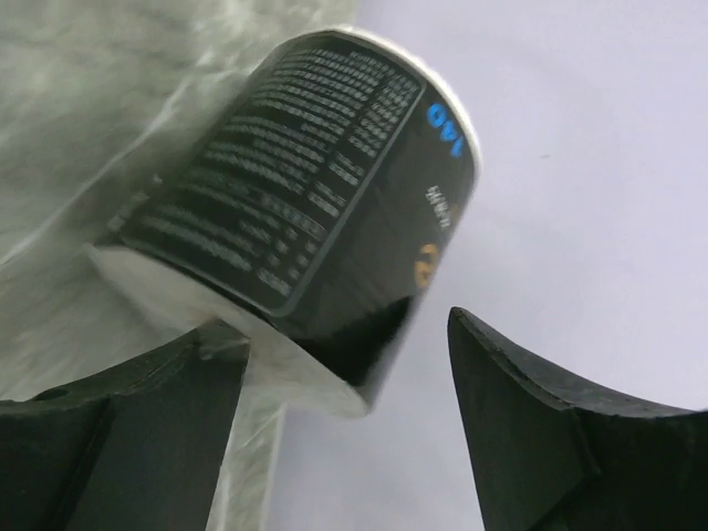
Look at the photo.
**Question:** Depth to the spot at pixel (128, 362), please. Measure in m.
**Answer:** 0.094 m

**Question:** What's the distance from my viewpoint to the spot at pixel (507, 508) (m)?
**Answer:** 0.086 m

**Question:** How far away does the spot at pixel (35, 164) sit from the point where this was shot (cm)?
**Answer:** 12.8 cm

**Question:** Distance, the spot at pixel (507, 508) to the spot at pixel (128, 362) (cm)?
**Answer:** 8.5 cm

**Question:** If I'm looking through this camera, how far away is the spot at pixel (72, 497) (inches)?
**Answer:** 2.5 in

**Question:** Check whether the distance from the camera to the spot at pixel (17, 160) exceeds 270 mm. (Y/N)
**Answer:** N

